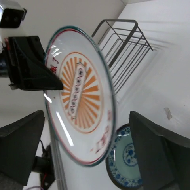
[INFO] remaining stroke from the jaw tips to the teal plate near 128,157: 4cm
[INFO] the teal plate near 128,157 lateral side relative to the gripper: right
